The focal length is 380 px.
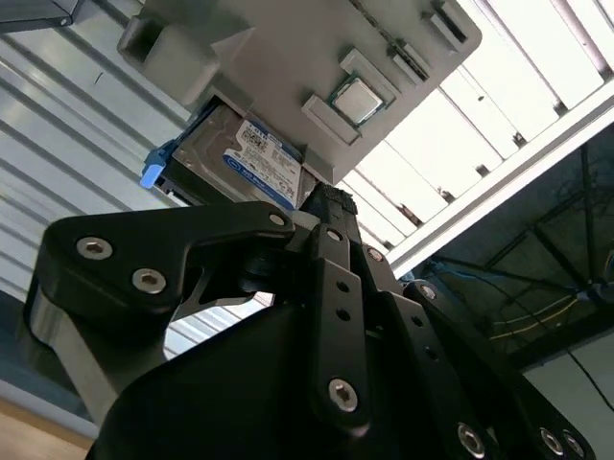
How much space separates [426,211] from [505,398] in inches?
12.27

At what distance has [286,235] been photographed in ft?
0.372

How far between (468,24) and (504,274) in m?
1.159

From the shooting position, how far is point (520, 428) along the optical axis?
0.083 m

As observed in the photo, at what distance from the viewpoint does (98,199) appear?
0.397 metres

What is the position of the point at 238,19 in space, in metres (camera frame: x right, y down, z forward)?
(-0.053, -0.164, 0.297)

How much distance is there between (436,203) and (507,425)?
316 mm

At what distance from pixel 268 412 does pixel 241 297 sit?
0.159 feet

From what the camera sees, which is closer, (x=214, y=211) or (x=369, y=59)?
(x=214, y=211)

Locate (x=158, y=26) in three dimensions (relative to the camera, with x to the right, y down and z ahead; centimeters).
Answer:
(-11.4, -15.6, 29.2)

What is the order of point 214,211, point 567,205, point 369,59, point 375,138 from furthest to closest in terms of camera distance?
point 567,205 > point 375,138 > point 369,59 > point 214,211

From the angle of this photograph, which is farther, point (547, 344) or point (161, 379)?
point (547, 344)

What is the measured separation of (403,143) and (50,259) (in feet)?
1.065

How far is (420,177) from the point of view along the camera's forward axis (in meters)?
0.370

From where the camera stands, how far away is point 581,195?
4.043 feet

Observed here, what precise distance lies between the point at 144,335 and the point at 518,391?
0.088 metres

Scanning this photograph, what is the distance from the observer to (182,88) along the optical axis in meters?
0.192

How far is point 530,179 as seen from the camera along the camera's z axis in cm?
36.2

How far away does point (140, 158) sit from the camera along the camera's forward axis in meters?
0.371

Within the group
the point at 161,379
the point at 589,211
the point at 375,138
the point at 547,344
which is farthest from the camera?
the point at 547,344

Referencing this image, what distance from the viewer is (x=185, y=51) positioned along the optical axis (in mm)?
182

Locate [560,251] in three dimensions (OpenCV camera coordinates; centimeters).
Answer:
(82.2, 7.8, 121.2)
